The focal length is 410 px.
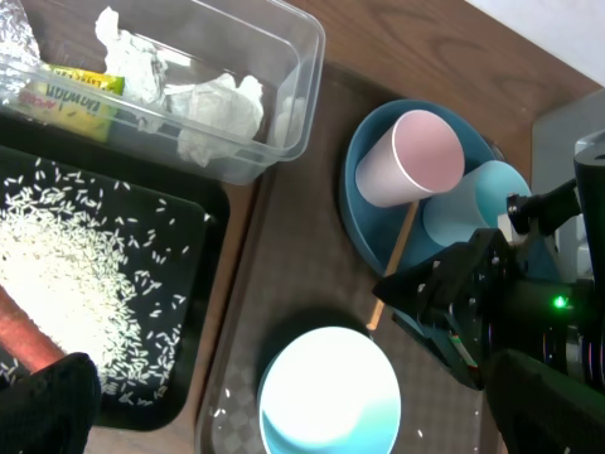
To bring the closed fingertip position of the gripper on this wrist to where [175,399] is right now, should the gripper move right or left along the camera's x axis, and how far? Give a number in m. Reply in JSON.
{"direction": "left", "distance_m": 0.091}

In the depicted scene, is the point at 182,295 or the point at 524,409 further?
the point at 182,295

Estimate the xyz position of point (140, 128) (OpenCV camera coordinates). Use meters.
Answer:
(-0.117, -0.072, 0.292)

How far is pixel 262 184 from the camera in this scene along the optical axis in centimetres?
38.3

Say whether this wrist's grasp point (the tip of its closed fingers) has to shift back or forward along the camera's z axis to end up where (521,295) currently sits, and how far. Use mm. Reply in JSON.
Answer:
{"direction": "forward", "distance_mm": 129}

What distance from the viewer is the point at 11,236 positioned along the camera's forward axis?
29.0 centimetres

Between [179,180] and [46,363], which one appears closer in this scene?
[46,363]

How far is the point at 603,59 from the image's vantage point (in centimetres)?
62.1

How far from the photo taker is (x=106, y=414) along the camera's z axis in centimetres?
28.6

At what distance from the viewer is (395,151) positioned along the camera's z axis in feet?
1.105

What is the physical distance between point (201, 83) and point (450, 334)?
29.8 centimetres

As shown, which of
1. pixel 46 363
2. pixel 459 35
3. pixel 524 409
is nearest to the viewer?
pixel 524 409

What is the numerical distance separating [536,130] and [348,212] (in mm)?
346

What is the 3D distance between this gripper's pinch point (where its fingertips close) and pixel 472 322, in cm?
16.5

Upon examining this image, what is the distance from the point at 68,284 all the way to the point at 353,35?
0.395m

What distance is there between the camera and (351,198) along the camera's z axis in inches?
15.74

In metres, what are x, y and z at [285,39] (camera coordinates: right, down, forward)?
(-0.015, -0.160, 0.349)

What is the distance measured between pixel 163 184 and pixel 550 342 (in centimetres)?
29.1

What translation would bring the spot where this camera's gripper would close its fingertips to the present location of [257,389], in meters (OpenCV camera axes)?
(-0.033, 0.100, 0.243)

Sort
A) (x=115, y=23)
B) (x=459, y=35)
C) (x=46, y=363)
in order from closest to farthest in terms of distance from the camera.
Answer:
(x=46, y=363)
(x=115, y=23)
(x=459, y=35)

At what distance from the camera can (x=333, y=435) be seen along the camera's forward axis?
34.8 cm

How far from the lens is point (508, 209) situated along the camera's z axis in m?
0.286

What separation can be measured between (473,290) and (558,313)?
0.135ft

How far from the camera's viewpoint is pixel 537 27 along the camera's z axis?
23.35 inches

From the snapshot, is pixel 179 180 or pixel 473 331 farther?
pixel 179 180

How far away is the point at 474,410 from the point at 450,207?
20.8 cm

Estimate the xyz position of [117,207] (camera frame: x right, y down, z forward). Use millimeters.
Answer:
(-150, -16, 326)
